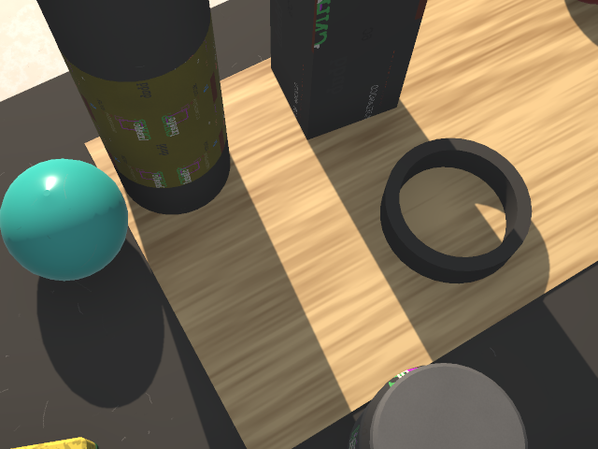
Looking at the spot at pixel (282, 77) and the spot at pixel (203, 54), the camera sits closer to the spot at pixel (203, 54).
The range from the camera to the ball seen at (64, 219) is 0.377 m.
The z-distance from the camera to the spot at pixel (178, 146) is 0.377 m.
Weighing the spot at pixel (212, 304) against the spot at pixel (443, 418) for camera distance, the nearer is the spot at pixel (443, 418).
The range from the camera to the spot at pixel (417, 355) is 0.420 m.
